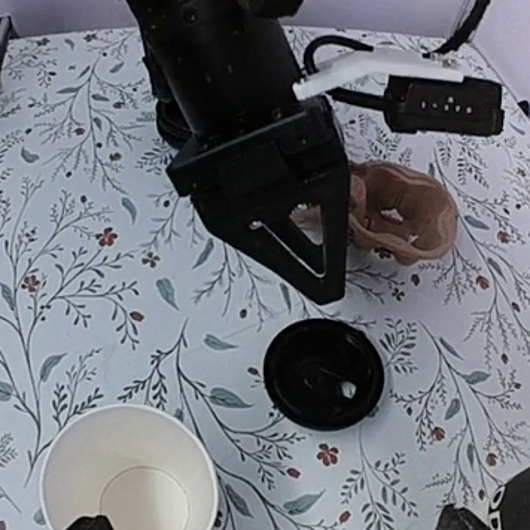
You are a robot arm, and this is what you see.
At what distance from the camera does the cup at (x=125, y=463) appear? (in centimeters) 31.2 centimeters
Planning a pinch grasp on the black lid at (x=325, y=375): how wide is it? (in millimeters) 92 millimeters
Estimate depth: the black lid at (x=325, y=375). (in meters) 0.383 meters
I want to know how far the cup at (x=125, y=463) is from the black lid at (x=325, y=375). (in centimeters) 16.2 centimeters
